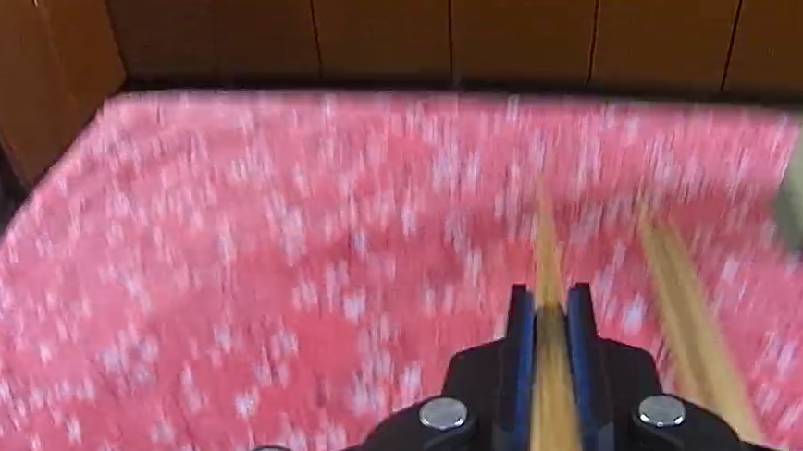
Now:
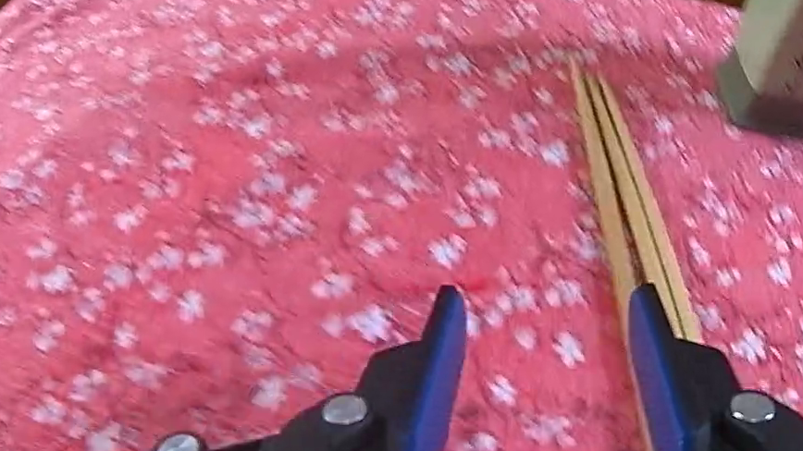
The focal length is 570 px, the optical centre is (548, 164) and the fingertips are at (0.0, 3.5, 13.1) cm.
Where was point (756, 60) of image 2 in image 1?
out of view
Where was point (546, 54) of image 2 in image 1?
[615, 201]
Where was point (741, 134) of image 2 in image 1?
[799, 264]
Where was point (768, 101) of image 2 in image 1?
out of view
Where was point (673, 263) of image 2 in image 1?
[747, 410]
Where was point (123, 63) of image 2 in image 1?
[206, 232]
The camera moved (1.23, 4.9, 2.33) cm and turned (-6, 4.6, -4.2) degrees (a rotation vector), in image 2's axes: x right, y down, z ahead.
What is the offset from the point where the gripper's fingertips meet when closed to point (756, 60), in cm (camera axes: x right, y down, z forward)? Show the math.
Match in image 1: out of view, so can't triangulate
Depth by eye ≈ 27.1 cm
Right of the camera ≈ 10.5 cm
Down from the camera ≈ -5.3 cm
Offset = (right, down, depth) − fingertips = (10.5, -5.3, 27.1) − (0.0, 3.5, 13.1) = (10.5, -8.8, 14.0) cm
Would closing now pinch that exact spot? no
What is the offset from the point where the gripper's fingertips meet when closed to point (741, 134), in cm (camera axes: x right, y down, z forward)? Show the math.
Match in image 1: (799, 264)
Lens distortion: too large to triangulate
Depth by eye ≈ 27.9 cm
Right of the camera ≈ 9.8 cm
Down from the camera ≈ -1.5 cm
Offset = (right, down, depth) − fingertips = (9.8, -1.5, 27.9) − (0.0, 3.5, 13.1) = (9.8, -5.0, 14.8) cm
Would closing now pinch that exact spot? no
